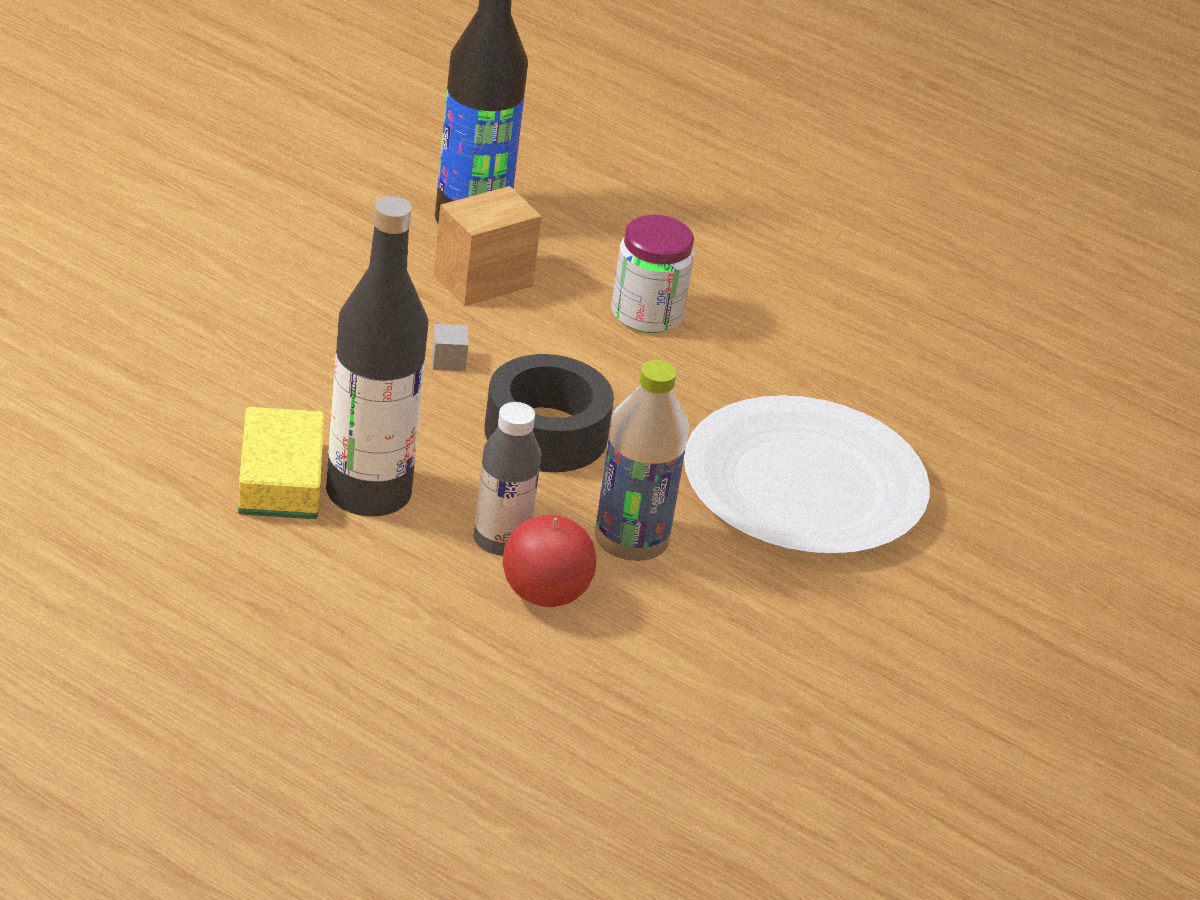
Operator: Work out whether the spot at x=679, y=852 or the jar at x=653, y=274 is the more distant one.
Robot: The jar at x=653, y=274
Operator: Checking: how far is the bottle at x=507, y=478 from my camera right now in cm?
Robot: 242 cm
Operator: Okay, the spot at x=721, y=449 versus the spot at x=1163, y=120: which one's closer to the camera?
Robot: The spot at x=721, y=449
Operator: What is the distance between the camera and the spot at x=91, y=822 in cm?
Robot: 218 cm
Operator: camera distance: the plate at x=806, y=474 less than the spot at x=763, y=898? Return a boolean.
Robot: False
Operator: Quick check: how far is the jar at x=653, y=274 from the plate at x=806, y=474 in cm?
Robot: 25 cm
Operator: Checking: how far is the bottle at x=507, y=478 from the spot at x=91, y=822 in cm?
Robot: 47 cm
